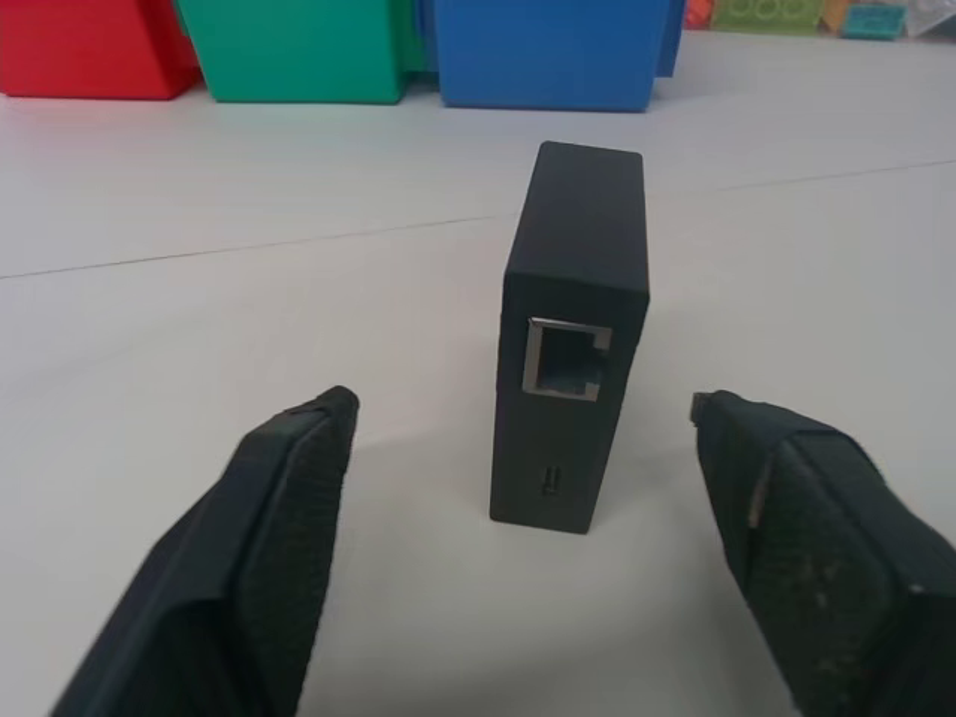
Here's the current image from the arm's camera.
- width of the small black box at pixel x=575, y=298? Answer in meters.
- 0.021 meters
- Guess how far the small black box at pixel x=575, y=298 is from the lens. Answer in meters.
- 0.084 meters
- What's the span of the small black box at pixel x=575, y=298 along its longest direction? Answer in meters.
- 0.079 meters
